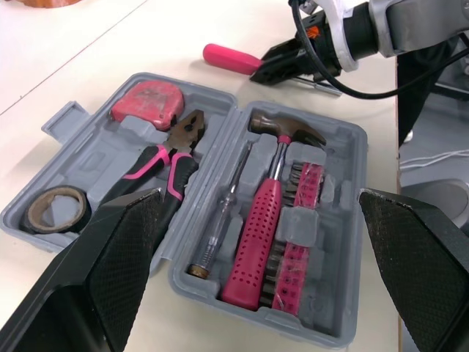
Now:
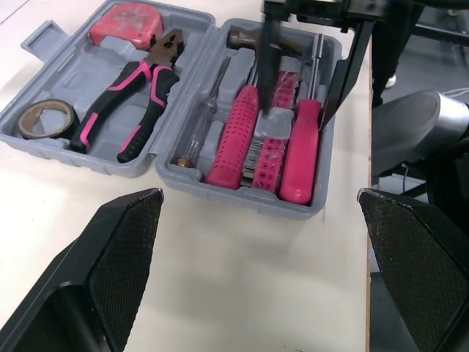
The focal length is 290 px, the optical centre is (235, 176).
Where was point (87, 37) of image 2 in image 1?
[108, 114]
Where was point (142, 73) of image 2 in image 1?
[160, 160]
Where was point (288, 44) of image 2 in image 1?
[312, 131]
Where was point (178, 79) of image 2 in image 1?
[197, 168]
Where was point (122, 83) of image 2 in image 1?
[139, 171]
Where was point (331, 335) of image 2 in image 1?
out of view
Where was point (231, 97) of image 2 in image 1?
[252, 191]
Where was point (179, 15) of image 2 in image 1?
[202, 94]
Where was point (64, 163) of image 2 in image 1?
hidden
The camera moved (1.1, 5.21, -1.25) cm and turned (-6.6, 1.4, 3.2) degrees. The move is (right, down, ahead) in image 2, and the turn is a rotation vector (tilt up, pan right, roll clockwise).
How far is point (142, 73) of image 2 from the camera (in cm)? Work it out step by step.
In image 1: (160, 160)
Lens distortion: small
Corrected for the turn = (160, 160) rotated by (6.6, -1.4, -3.2) degrees = (150, 130)
Parallax in y = 130 - 73 = 57 px
Pixels from centre = 130 - 176 = -46 px
Depth = (focal length × move down - pixels from centre × move ahead) / parallax = (290 × 5.21 - (-46) × (-1.25)) / 57 = (1510.9 - 57.5) / 57 = 1453.4 / 57 = 25.5 cm
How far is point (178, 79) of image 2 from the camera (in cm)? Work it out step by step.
In image 1: (197, 168)
Lens distortion: small
Corrected for the turn = (197, 168) rotated by (6.6, -1.4, -3.2) degrees = (188, 137)
Parallax in y = 137 - 79 = 58 px
Pixels from centre = 137 - 176 = -39 px
Depth = (focal length × move down - pixels from centre × move ahead) / parallax = (290 × 5.21 - (-39) × (-1.25)) / 58 = (1510.9 - 48.75) / 58 = 1462.15 / 58 = 25.2 cm
